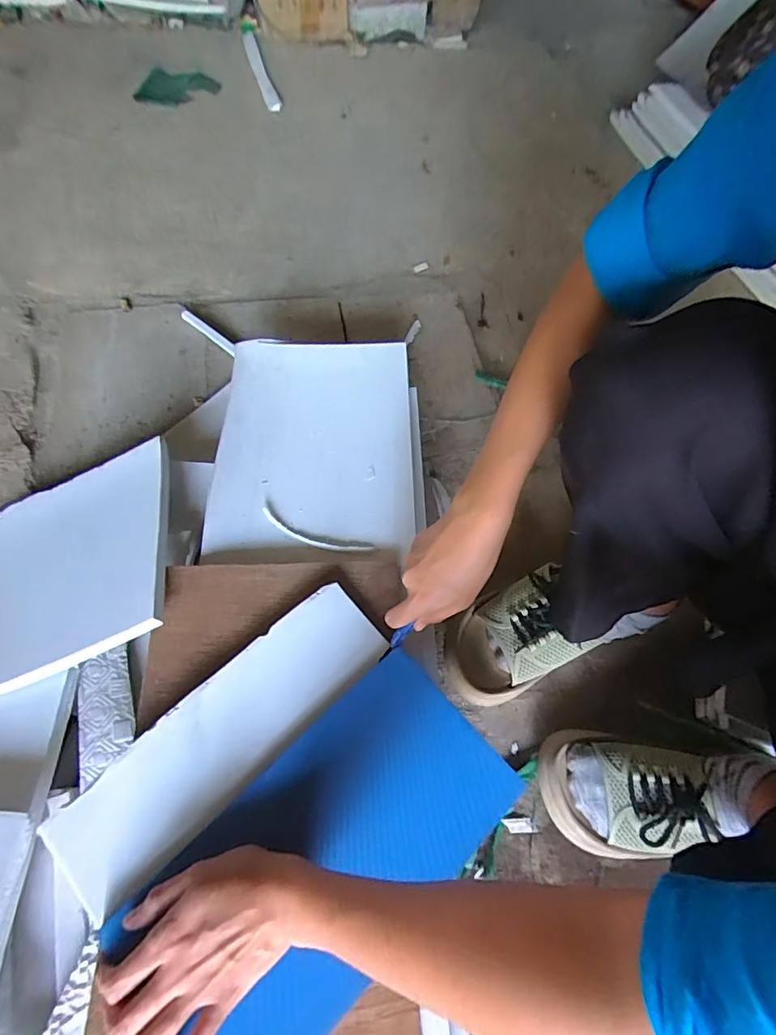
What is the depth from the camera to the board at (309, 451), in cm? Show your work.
Edges: (307, 344), (307, 556)
Actual size across the line of sight ≈ 24.1 cm
Apparent size = 556 - 344 = 212 px
Focal length ≈ 480 px
Distance from the camera = focal length × actual size / apparent size = 480 × 24.1 / 212 = 54.6 cm
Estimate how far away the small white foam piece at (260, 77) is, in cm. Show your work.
Edges: (244, 31), (277, 113)
Actual size across the line of sight ≈ 19.4 cm
Apparent size = √((277 - 244)² + (113 - 31)²) = 88 px
Distance from the camera = focal length × actual size / apparent size = 480 × 19.4 / 88 = 105.8 cm
